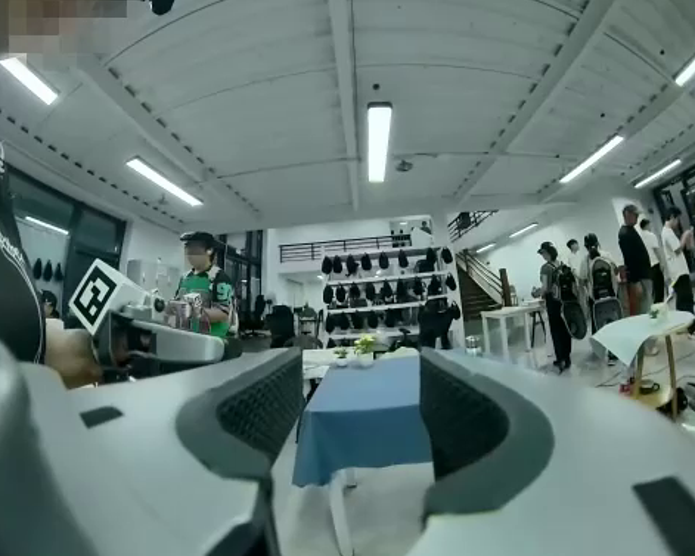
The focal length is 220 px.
farther from viewpoint the blue table vs the surface at (440, 53): surface at (440, 53)
the surface at (440, 344) z distance from camera (feet): 8.7
